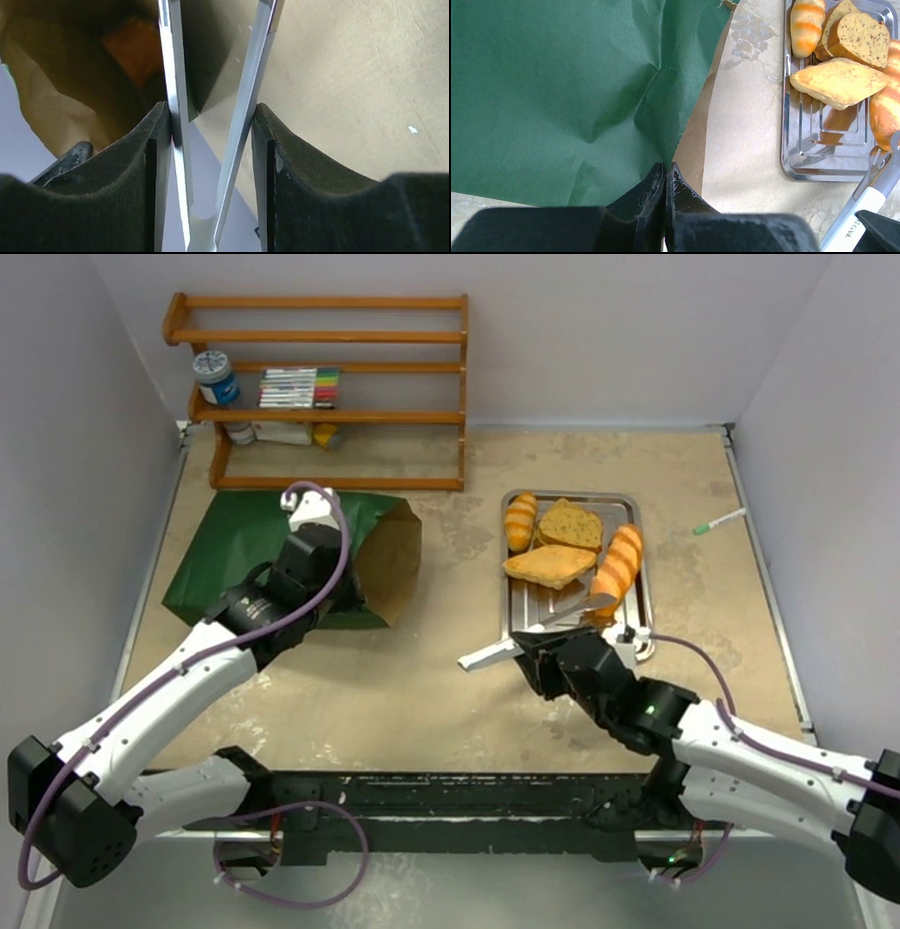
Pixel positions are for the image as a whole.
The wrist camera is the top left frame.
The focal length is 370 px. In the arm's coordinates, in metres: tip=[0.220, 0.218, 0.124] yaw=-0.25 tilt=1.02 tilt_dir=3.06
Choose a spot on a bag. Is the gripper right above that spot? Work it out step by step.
Bag: pixel (45, 58)
Going straight down, the gripper lands at: (407, 0)
Offset right in the image ≈ -0.195 m
Offset up in the image ≈ -0.160 m
Image right, in the arm's axes = (cos(yaw), sin(yaw)) = (cos(-0.25), sin(-0.25)) = (0.969, -0.247)
Image up, in the arm's axes = (-sin(yaw), cos(yaw)) = (0.247, 0.969)
Move = offset right · image right + offset up · image up = -0.195 · (0.969, -0.247) + (-0.160) · (0.247, 0.969) = (-0.228, -0.107) m
New position = tip + move = (0.220, 0.218) + (-0.228, -0.107) = (-0.008, 0.111) m
Length of the move = √((-0.228)² + (-0.107)²) = 0.252 m
Lined up (within 0.02 m)? 0.252 ≥ 0.02, so no
